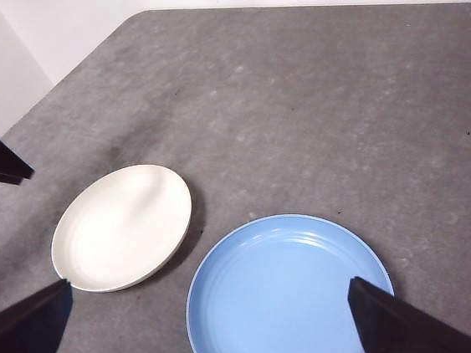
Which way the white plate located at column 124, row 226 moves to reach the blue plate located at column 273, row 334, left or right in the image: right.
For the white plate located at column 124, row 226 versus the blue plate located at column 273, row 334 in the camera frame, the vertical direction is up.
